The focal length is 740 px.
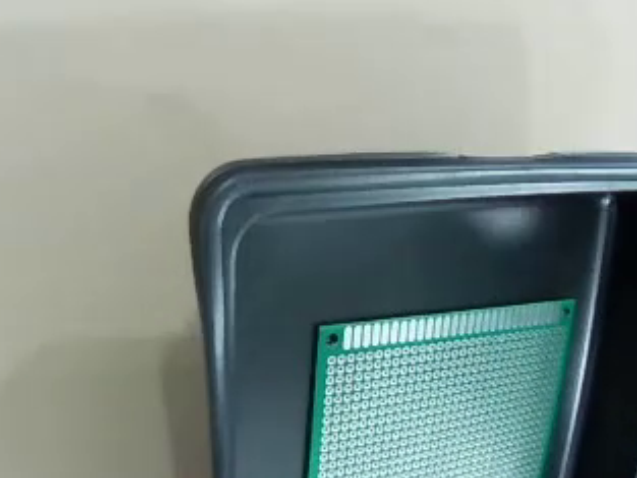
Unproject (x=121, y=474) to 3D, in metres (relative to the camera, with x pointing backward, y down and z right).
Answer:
(-0.182, 0.062, -0.052)

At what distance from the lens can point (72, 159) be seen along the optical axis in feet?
0.55

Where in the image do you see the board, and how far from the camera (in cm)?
[430, 452], 17.0 cm

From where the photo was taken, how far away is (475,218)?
15.7 cm

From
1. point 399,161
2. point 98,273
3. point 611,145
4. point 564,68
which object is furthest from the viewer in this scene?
point 611,145

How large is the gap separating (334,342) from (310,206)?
0.04m

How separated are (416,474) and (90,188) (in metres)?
0.10

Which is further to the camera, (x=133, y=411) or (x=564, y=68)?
(x=564, y=68)

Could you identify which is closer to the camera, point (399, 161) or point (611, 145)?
point (399, 161)

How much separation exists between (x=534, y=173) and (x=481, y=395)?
0.06 meters

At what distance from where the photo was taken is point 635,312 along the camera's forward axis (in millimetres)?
174

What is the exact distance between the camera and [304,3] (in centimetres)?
19.8

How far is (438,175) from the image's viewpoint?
0.397 ft

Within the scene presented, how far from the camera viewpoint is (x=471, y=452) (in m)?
0.18

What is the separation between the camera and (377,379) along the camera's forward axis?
0.16 m

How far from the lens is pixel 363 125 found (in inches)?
8.41

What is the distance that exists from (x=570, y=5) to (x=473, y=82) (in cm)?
6.6

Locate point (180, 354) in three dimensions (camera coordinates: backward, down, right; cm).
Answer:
(-18.9, 3.0, -3.6)
